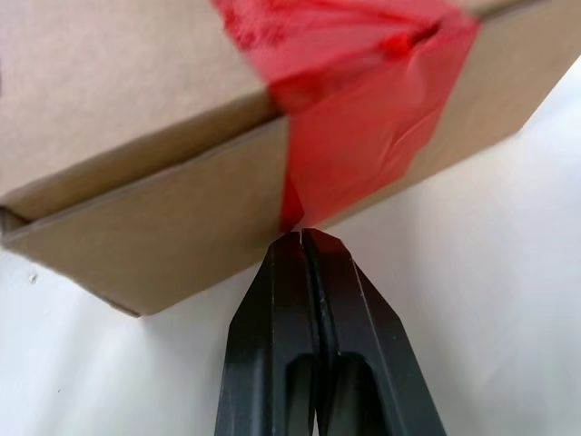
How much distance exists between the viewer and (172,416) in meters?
0.09

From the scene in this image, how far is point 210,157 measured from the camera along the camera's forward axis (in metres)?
0.06

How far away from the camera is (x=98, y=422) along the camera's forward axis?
8.5 centimetres

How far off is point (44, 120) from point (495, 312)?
108 millimetres

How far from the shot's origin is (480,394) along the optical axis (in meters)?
0.08

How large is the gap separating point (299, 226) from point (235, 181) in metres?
0.03

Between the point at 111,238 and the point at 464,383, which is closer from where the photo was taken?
the point at 111,238

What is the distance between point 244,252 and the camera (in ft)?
0.29

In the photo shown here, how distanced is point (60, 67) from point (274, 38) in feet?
0.12

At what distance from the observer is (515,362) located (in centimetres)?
8.7

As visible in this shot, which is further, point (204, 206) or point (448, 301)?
point (448, 301)

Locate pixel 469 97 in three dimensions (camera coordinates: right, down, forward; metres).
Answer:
(0.042, -0.027, 0.080)

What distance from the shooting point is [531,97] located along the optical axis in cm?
9.9

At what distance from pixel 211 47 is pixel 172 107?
1.4cm

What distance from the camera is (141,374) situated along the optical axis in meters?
0.09

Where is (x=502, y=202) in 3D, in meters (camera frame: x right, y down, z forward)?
(0.065, -0.004, 0.106)

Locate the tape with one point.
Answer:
(341,154)
